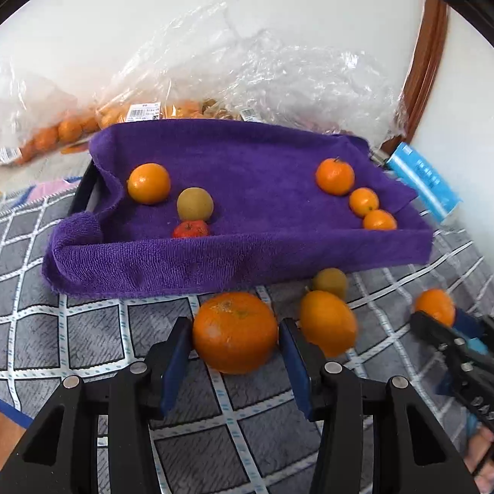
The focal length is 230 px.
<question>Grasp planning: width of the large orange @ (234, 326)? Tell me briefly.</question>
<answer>The estimated width of the large orange @ (234, 326) is 0.039 metres.</answer>
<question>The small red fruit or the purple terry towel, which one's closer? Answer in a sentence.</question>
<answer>In this photo, of the purple terry towel and the small red fruit, the one closer to the camera is the purple terry towel.</answer>
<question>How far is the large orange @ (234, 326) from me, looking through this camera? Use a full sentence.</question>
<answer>The distance from the camera to the large orange @ (234, 326) comes out to 0.098 metres.</answer>
